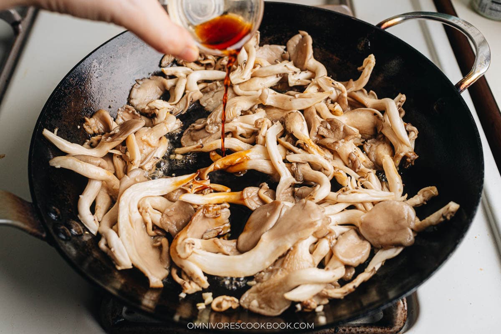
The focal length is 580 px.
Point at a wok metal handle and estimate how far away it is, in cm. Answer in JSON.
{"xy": [461, 27], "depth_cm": 45.6}
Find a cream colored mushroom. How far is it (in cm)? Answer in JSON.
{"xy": [137, 228], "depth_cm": 41.1}
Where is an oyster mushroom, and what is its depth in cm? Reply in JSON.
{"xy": [265, 246], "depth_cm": 39.0}
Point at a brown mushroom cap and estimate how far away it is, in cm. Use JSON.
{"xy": [388, 224], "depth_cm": 39.9}
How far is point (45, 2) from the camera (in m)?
0.328
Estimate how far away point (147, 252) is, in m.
0.404
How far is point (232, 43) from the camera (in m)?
0.390
